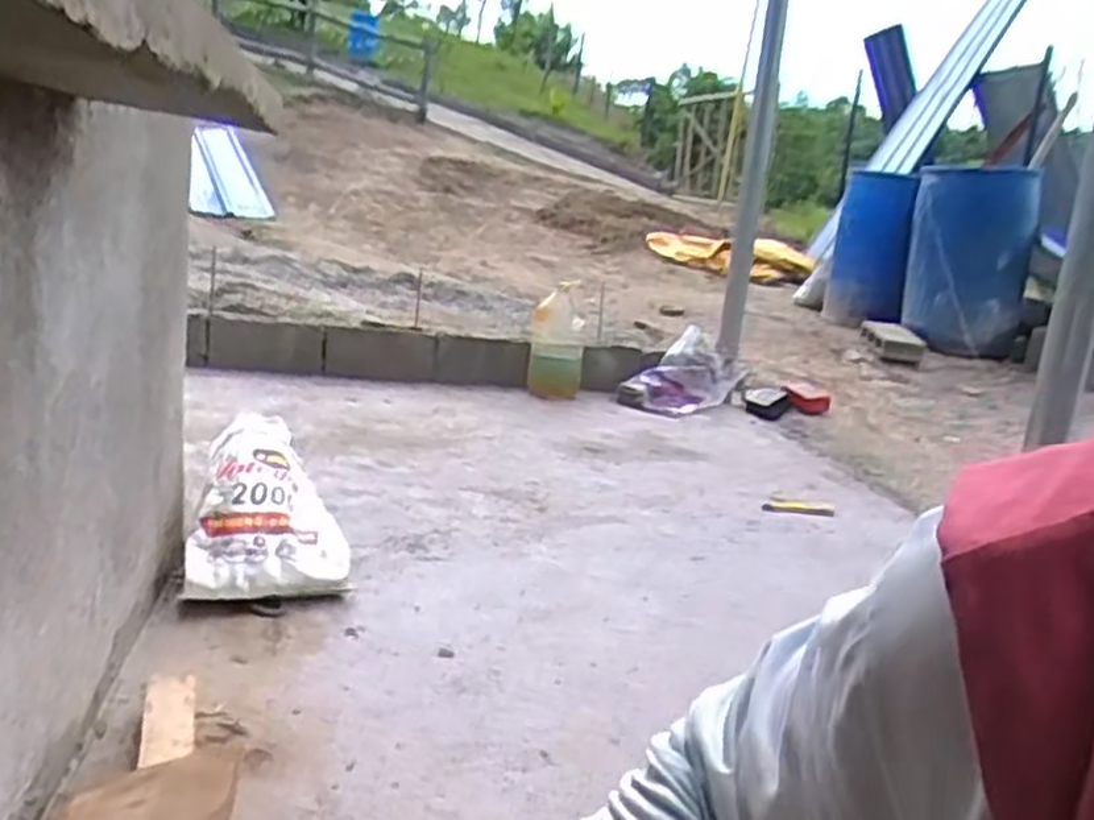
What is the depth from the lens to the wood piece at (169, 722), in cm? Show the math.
Edges: (167, 676), (164, 763)
Physical span across the line of sight: about 10.4 cm
Span in pixels = sqrt((167 - 164)^2 + (763 - 676)^2) = 87 px
Focal length: about 910 px
Distance from the camera = focal length * physical span / span in pixels = 910 * 10.4 / 87 = 108.8 cm
